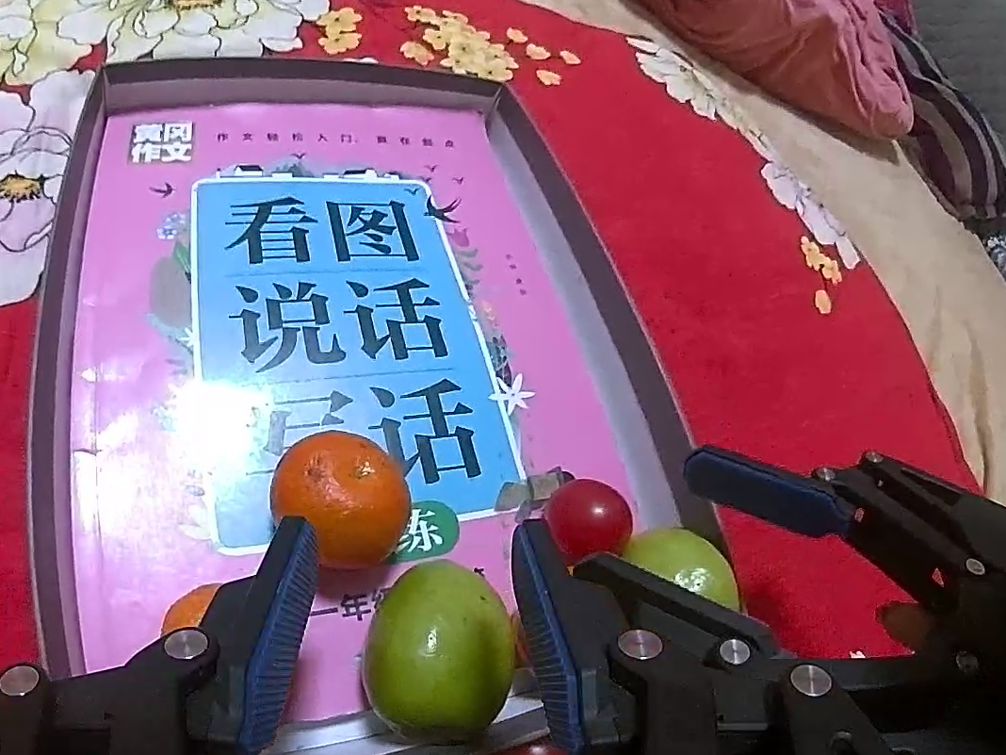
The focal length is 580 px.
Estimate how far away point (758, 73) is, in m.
0.56
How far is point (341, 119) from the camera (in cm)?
29.0
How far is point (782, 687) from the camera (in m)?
0.06
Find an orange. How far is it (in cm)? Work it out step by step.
Location: (334, 481)
Opposite edges: (290, 446), (394, 546)
Size in pixels = √((394 − 290)² + (546 − 446)²) = 144 px
True size ≈ 4.2 cm
Distance from the camera = focal length × true size ÷ size in pixels = 580 × 4.2 ÷ 144 = 16.9 cm
